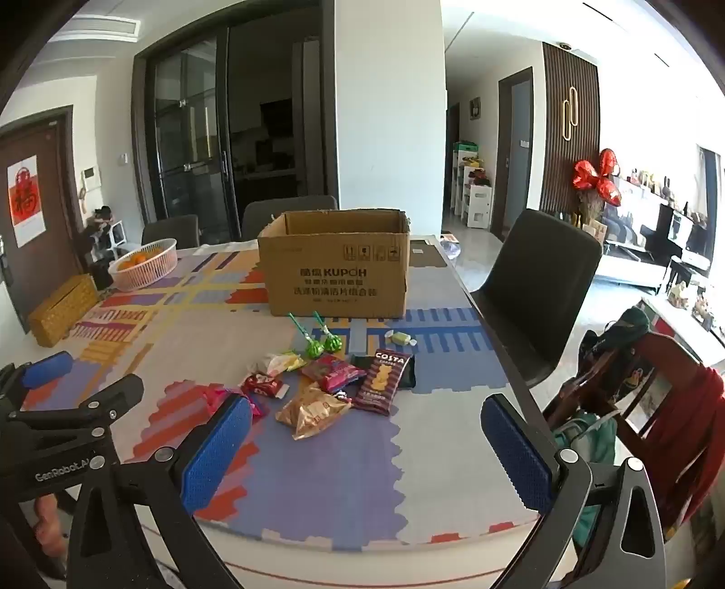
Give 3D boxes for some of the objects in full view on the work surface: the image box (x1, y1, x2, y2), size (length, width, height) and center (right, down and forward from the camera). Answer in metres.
1. gold snack bag: [276, 383, 351, 440], [0.067, 0.058, 0.041], [-0.055, 0.126, 0.278] m
2. maroon Costa snack packet: [353, 349, 411, 415], [0.085, 0.042, 0.023], [0.025, 0.106, 0.328] m

